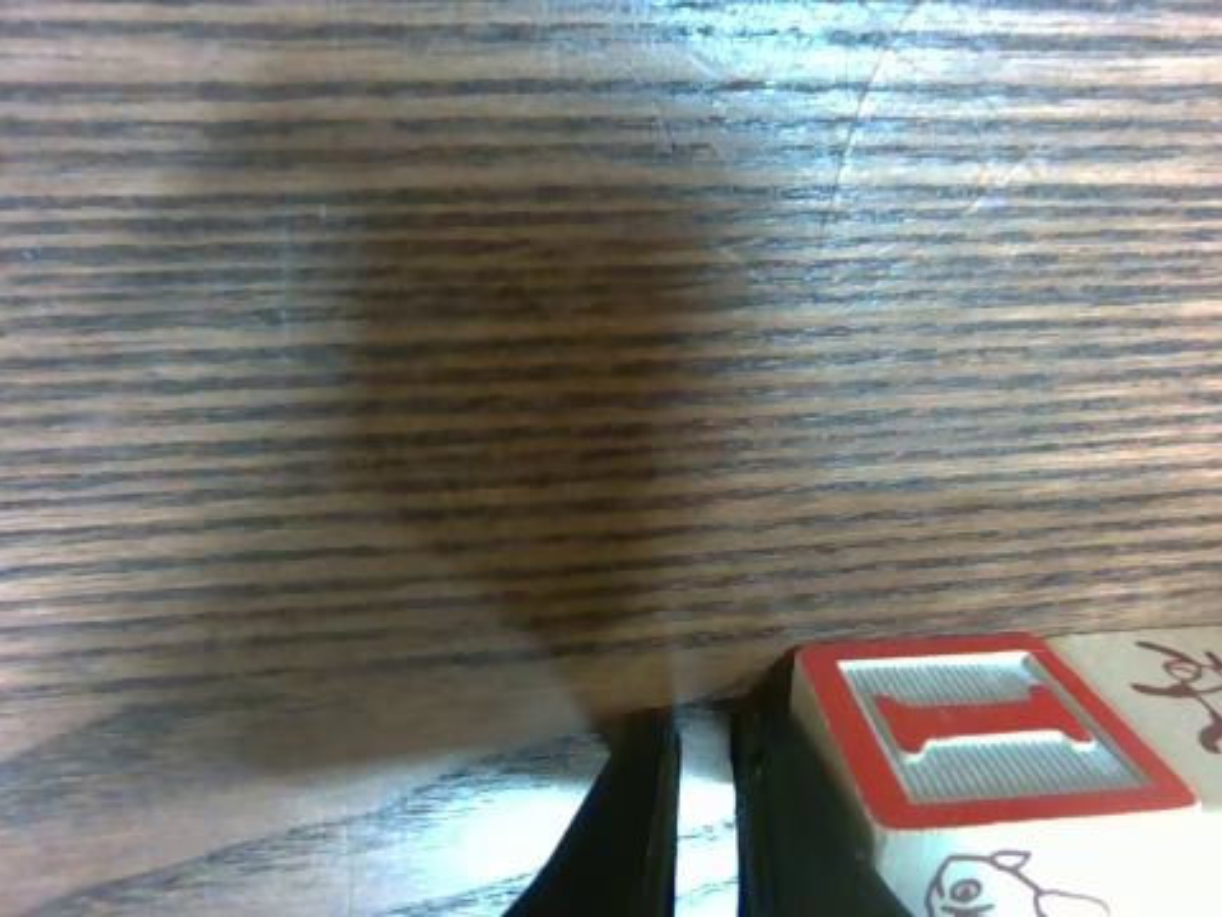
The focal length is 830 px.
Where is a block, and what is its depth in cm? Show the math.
Location: (1006, 788)
Edges: (836, 775), (1174, 775)
Size in the image = 1174 - 836 = 338 px
Actual size ≈ 3.1 cm
Depth = focal length × actual size / size in the image = 830 × 3.1 / 338 = 7.6 cm
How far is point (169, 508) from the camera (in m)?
0.080
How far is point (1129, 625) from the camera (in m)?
0.099
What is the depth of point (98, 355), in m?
0.075
